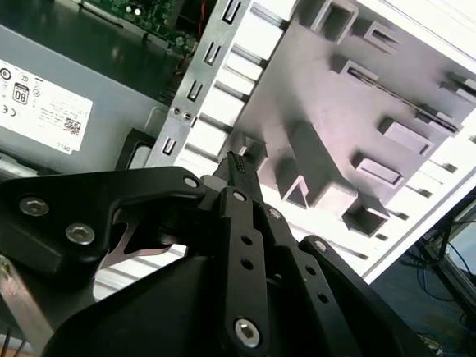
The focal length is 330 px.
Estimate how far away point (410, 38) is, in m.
0.31
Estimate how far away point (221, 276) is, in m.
0.08
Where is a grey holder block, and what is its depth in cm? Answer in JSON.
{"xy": [391, 129], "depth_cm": 34.2}
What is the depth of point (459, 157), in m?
0.38
